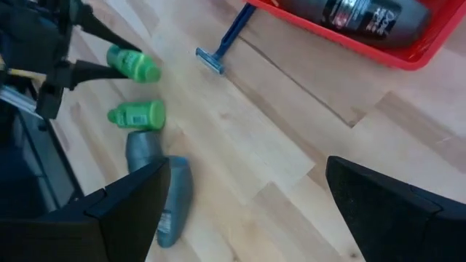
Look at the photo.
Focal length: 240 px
Operator: How far forward along the tool axis does the black bottle located at x=384, y=22 sit relative to the gripper's fingertips? Answer in a sentence.
Robot: Along where the gripper points, the separation between its tips and the black bottle located at x=384, y=22 is 9.3 cm.
Operator: Would the gripper still be short of the green bottle located at x=135, y=64 after advancing 40 cm in the direction it points?
Robot: nope
Operator: what is distance of the red basket located at x=398, y=60 to the camera
Answer in a sentence.
Robot: The camera depth at the red basket located at x=398, y=60 is 14.1 cm.
Operator: lateral delta fingertips to the black bottle located at x=384, y=22
Answer in a sentence.
Robot: Relative to the jaws, the side-to-side position of the black bottle located at x=384, y=22 is 10.1 cm right.
Operator: How far does the green bottle located at x=135, y=64 sit to either side of the jaws? Answer in a sentence.
Robot: Centering the tool tip on the green bottle located at x=135, y=64 calls for a sideways translation of 12.8 cm left.
Operator: Would the tool's pointing direction hit within 4.2 cm of the red basket located at x=398, y=60?
Robot: nope
